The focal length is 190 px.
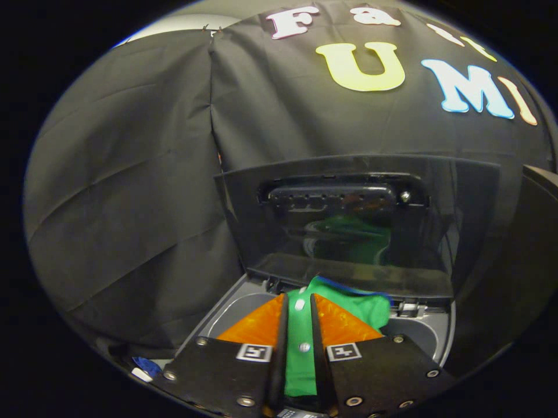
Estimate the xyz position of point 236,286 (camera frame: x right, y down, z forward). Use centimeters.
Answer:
(-8.4, 16.6, 32.8)

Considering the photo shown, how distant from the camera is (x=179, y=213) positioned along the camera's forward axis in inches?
24.36

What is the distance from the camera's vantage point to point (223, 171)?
0.718m

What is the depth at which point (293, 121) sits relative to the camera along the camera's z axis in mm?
620

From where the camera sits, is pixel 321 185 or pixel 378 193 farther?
pixel 321 185

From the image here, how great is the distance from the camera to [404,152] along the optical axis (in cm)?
51.8

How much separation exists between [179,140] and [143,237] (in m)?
0.404

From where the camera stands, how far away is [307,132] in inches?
24.53

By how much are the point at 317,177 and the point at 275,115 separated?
1.784ft

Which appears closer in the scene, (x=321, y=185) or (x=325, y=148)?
(x=321, y=185)

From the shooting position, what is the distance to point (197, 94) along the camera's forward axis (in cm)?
57.7

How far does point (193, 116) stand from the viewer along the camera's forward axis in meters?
0.591

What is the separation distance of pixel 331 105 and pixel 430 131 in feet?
1.215

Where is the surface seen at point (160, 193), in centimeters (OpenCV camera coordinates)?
(-41.3, -6.7, 56.4)

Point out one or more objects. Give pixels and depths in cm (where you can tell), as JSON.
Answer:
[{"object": "green garment", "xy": [357, 309]}, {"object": "dark glossy lid", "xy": [356, 220], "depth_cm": 20.5}, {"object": "dark rounded panel", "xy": [542, 232]}]

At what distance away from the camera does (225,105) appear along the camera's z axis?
0.621m

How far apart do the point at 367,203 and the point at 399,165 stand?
57mm

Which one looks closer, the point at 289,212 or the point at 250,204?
the point at 289,212
